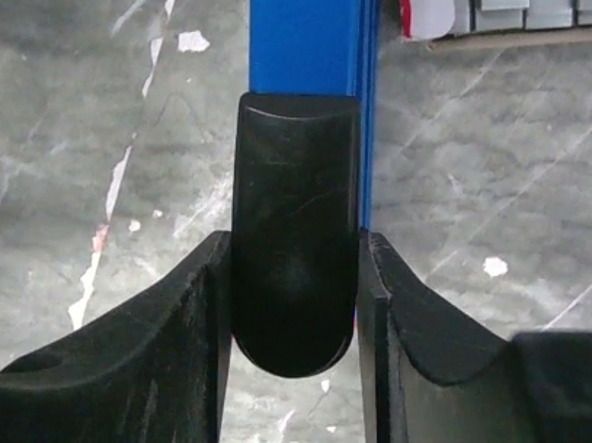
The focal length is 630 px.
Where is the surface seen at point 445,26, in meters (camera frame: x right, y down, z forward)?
(0.039, -0.051, 0.160)

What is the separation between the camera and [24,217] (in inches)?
7.92

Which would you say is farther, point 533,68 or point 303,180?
point 533,68

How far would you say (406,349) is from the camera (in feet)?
0.260

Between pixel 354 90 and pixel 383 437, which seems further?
pixel 354 90

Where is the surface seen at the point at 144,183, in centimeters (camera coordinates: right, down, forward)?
(-4.6, -1.2, 19.4)

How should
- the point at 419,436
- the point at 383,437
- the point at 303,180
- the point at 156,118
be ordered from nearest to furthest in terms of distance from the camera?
the point at 419,436, the point at 383,437, the point at 303,180, the point at 156,118

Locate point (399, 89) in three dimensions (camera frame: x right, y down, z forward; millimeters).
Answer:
(29, -38, 176)

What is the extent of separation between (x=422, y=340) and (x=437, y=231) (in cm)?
11.2

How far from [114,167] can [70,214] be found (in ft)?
0.071

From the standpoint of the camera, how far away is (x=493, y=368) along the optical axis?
1.64 inches

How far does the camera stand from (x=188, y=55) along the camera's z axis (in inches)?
6.99

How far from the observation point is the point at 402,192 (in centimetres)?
18.7

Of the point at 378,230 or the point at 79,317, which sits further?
the point at 79,317

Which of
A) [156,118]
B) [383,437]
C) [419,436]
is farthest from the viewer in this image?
[156,118]

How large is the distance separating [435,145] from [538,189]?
0.034 metres

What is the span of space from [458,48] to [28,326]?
0.537ft

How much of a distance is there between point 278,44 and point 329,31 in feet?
0.036

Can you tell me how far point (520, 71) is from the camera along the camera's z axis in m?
0.171

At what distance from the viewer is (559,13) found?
0.531ft

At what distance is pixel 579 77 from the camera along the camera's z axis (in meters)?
0.170

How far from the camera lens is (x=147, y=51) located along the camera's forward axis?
0.178 m

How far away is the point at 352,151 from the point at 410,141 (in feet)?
0.186
